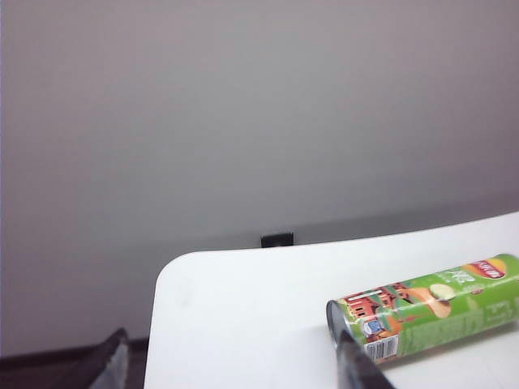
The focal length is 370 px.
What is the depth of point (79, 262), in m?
0.924
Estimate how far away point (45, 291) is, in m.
0.966
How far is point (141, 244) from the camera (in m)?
0.914
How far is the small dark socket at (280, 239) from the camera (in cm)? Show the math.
Physical span ≈ 8.7 cm
Edges: (260, 241), (293, 239)
Span in pixels = √((293 − 260)² + (241 − 239)²) = 33 px
Depth = focal length × physical span ÷ span in pixels = 370 × 8.7 ÷ 33 = 97.5 cm
